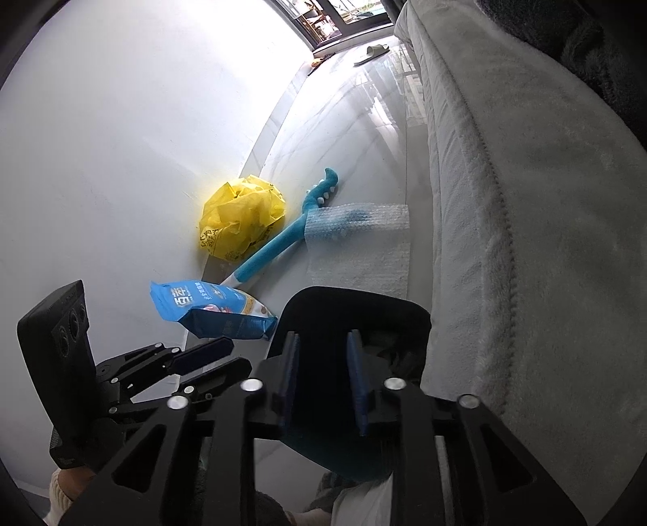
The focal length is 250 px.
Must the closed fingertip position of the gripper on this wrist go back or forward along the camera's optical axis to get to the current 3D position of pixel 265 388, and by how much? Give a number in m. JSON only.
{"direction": "back", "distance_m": 0.051}

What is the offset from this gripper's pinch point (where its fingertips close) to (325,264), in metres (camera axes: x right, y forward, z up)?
(0.005, 0.549, 0.060)

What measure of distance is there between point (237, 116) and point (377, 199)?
80.0cm

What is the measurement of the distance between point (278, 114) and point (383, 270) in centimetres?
108.8

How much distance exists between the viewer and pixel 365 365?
8.8 centimetres

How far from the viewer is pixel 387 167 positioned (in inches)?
27.04

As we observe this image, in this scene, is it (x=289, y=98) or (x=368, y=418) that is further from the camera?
(x=289, y=98)

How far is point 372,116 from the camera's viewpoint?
80.7cm

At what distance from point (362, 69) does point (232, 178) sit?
0.921 meters

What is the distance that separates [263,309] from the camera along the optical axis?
711 mm

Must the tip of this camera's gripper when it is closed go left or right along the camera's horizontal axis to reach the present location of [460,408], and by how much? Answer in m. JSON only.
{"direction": "right", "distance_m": 0.042}

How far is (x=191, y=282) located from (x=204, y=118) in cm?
69.2

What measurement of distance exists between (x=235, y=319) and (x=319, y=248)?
0.294 metres

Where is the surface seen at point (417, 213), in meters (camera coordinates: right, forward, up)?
(0.240, 0.584, 0.150)

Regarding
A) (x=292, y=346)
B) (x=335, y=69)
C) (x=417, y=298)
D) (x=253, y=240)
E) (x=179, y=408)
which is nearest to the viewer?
(x=179, y=408)

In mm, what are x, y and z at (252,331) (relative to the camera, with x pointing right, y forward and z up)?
(-190, 631, -156)

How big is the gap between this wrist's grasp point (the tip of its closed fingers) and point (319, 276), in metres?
0.550

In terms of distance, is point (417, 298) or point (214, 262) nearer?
point (417, 298)

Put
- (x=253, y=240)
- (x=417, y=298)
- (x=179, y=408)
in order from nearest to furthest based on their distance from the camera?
1. (x=179, y=408)
2. (x=417, y=298)
3. (x=253, y=240)

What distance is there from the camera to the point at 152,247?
0.688 metres

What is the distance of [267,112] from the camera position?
42.69 inches

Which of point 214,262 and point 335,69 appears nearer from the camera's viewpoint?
point 214,262

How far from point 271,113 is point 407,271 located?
110.7 cm

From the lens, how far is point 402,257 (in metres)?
0.569

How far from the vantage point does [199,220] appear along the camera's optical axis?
33.12 inches

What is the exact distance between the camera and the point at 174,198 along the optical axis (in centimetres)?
74.4

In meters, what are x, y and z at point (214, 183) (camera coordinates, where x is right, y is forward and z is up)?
(-0.435, 0.881, 0.357)
